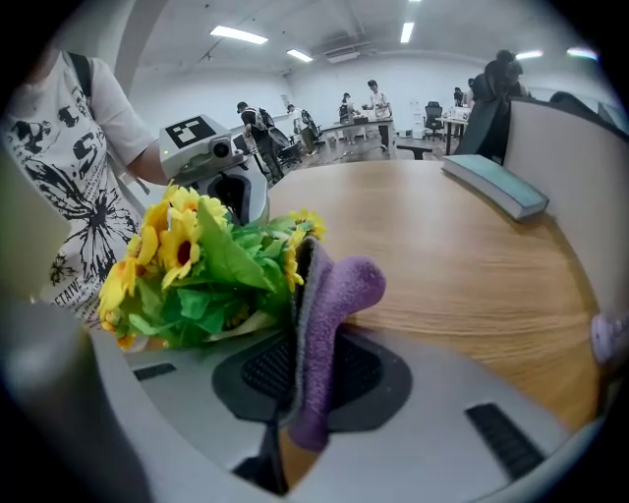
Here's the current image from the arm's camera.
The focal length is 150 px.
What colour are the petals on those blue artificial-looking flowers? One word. Yellow
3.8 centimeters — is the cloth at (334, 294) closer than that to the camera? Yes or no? no
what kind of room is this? It looks like an open office or workshop space with white walls and ceiling strip lights.
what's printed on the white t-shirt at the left It has a black graphic print that includes a large butterfly-like shape and some lettering.
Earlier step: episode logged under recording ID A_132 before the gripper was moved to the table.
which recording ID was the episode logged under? Recording ID A_132
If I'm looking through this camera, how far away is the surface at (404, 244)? 18.8 centimeters
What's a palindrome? It's a word or phrase that reads the same forwards and backwards, like 'level'.
